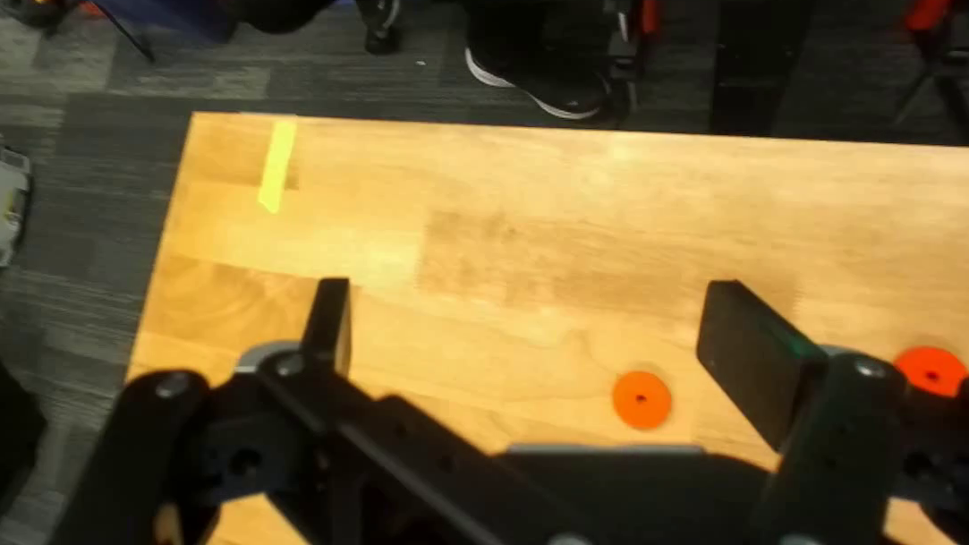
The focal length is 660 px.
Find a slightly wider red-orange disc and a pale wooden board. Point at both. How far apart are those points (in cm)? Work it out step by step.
Slightly wider red-orange disc: pixel (643, 400), depth: about 45.4 cm
Pale wooden board: pixel (531, 243), depth: about 50.9 cm
Offset in the image plane: about 12.6 cm
Depth offset = 50.9 - 45.4 = 5.5 cm
Distance = sqrt(offset in the image plane^2 + depth offset^2) = sqrt(12.6^2 + 5.5^2) = 13.7 cm
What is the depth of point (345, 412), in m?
0.10
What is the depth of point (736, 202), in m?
0.46
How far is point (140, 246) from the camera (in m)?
1.66
